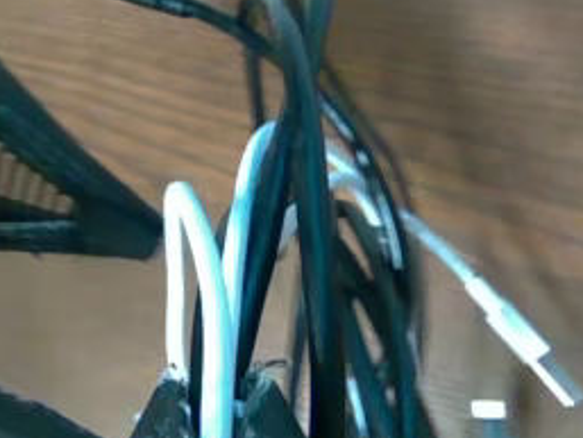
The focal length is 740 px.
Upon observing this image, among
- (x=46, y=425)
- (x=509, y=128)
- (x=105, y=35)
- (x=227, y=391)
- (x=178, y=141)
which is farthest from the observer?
(x=105, y=35)

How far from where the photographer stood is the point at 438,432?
341mm

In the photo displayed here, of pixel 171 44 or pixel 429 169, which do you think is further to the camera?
pixel 171 44

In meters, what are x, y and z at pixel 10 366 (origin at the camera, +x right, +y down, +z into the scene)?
(-0.169, 0.089, 0.428)

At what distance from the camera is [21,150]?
191mm

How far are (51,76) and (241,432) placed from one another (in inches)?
16.91

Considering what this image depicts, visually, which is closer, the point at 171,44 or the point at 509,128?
the point at 509,128

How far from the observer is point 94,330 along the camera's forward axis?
41.4 centimetres

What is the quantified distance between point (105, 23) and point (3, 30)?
8.8 centimetres

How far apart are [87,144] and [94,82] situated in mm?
41

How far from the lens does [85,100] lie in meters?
0.45

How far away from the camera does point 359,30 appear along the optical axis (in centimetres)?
39.7

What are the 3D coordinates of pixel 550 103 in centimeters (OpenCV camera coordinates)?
(11.8, -5.4, 35.5)

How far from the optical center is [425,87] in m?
0.38

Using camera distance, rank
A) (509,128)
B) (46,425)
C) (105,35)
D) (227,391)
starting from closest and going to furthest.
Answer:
(227,391) < (46,425) < (509,128) < (105,35)

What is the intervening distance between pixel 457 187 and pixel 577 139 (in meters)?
0.06

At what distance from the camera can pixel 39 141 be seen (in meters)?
0.19

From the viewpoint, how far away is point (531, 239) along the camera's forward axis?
0.34 metres

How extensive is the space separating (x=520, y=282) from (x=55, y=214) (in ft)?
0.71

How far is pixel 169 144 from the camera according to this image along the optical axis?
42.3 cm

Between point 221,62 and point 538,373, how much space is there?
233 mm

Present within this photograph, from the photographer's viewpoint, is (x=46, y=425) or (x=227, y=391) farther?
(x=46, y=425)

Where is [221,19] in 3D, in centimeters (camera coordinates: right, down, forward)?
(-4.1, -11.5, 41.7)
